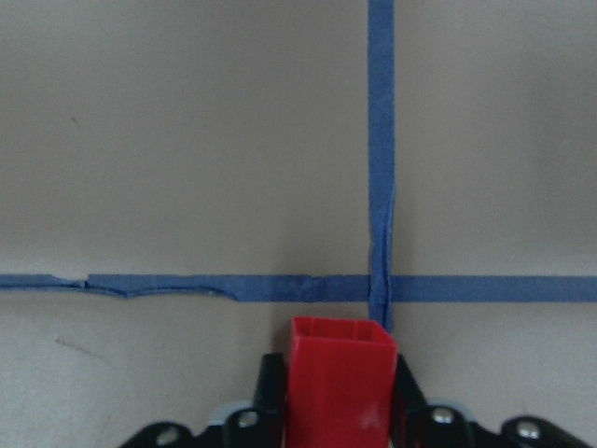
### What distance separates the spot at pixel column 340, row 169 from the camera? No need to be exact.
Looks like 16 centimetres.

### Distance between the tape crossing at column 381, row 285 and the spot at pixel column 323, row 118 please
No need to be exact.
Straight line: 7 centimetres.

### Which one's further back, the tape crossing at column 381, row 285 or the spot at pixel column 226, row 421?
Probably the tape crossing at column 381, row 285.

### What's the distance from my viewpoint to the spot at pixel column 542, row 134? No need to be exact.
Around 17 centimetres.

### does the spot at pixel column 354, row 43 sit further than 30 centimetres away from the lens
nope

